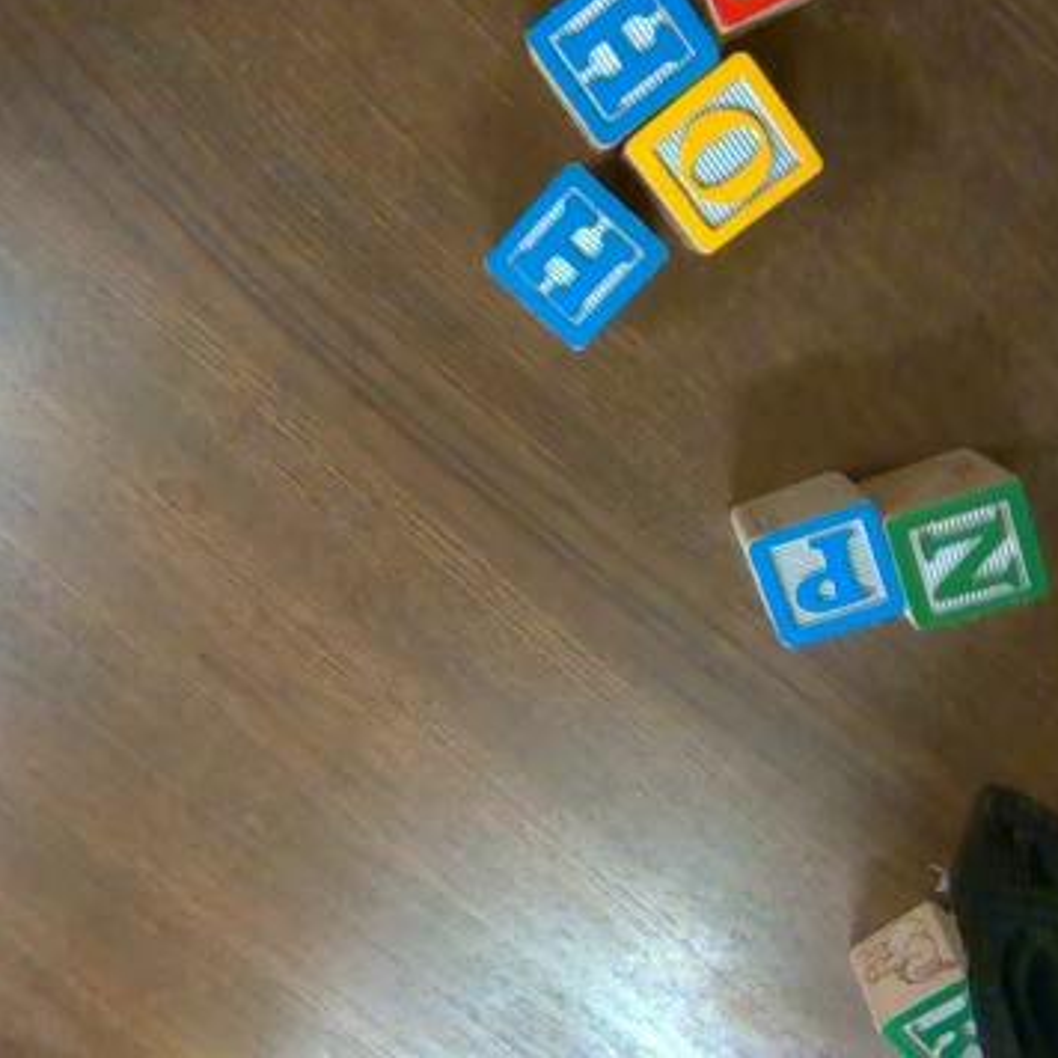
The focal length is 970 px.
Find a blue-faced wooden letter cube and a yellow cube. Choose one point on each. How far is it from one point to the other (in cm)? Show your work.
Blue-faced wooden letter cube: pixel (575, 260), depth ≈ 21.5 cm
Yellow cube: pixel (726, 156), depth ≈ 20.5 cm
Offset in the image plane ≈ 3.7 cm
Depth offset = 21.5 − 20.5 = 1.0 cm
Straight-line distance = √(offset in the image plane² + depth offset²) = √(3.7² + 1.0²) = 3.8 cm
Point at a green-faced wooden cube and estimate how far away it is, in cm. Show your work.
Location: (949, 503)
Edges: (933, 458), (985, 613)
Size in pixels = √((985 − 933)² + (613 − 458)²) = 163 px
Real size ≈ 3.9 cm
Distance from the camera = focal length × real size ÷ size in pixels = 970 × 3.9 ÷ 163 = 23.2 cm
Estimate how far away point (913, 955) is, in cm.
27.4
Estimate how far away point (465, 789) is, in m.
0.295
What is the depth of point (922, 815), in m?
0.273
